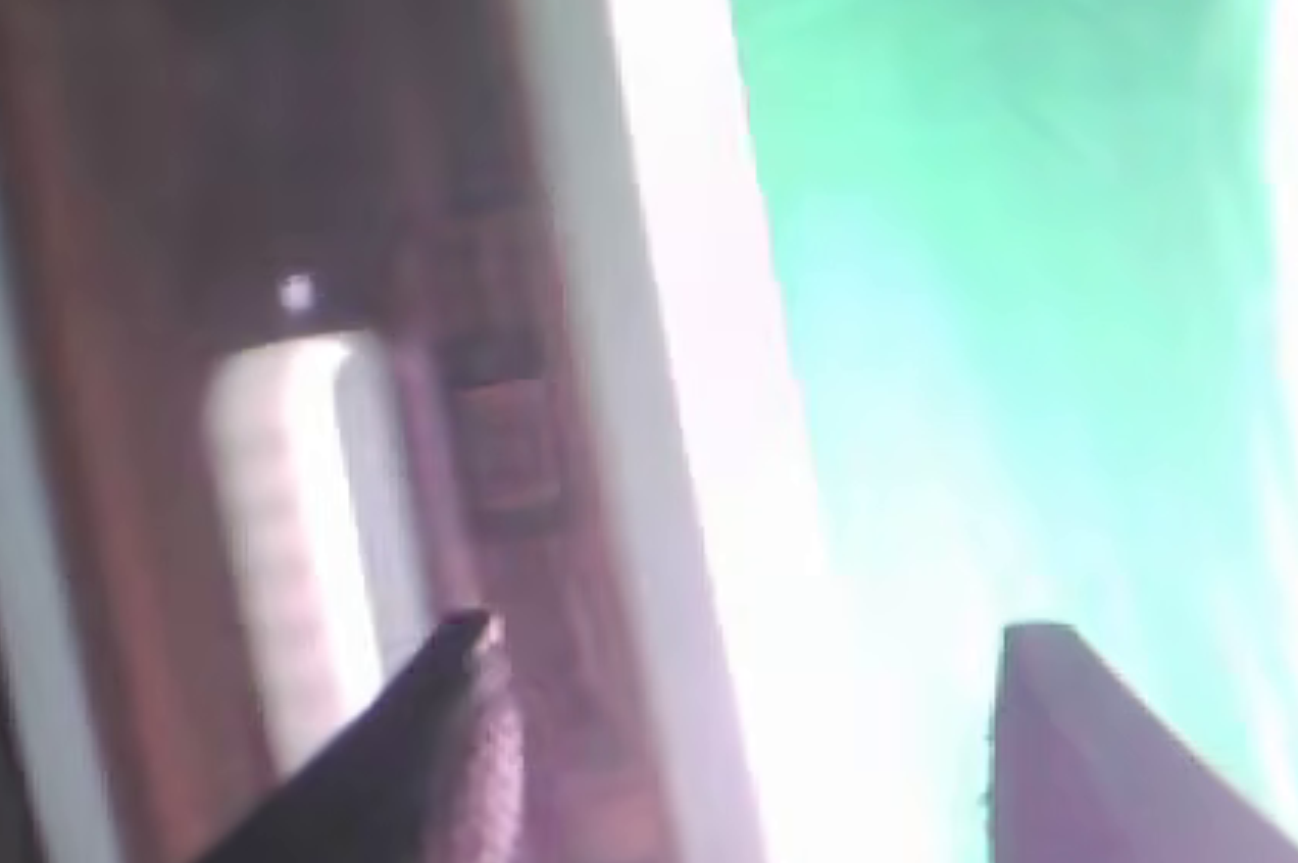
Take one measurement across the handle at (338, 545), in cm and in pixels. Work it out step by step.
True size ≈ 2.5 cm
Edges: (233, 566), (414, 531)
Apparent size = √((414 − 233)² + (566 − 531)²) = 184 px
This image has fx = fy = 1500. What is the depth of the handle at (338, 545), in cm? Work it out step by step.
Depth = focal length × true size / apparent size = 1500 × 2.5 / 184 = 20.4 cm
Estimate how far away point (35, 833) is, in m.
0.216
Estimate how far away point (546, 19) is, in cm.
20.7
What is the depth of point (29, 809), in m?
0.216
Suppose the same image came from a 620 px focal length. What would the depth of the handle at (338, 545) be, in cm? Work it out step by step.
Depth = focal length × true size / apparent size = 620 × 2.5 / 184 = 8.4 cm
